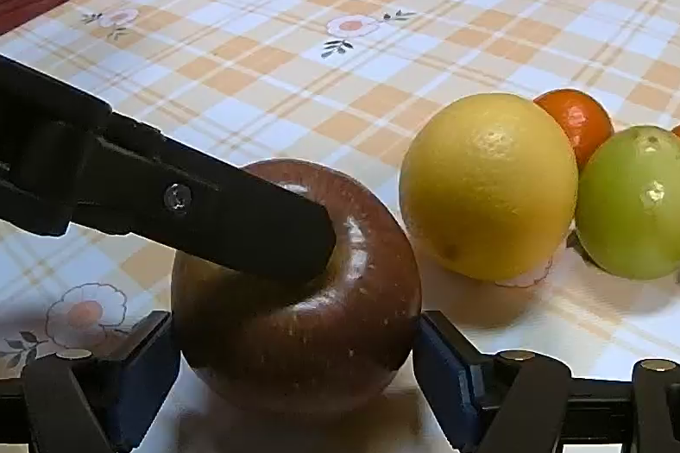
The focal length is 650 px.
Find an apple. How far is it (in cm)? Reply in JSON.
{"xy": [305, 351], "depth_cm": 11.9}
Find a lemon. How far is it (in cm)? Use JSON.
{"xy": [487, 183], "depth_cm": 17.5}
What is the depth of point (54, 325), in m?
0.211
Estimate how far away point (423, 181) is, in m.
0.185
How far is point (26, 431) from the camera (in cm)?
8.5
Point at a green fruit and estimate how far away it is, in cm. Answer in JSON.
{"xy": [639, 203], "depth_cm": 17.0}
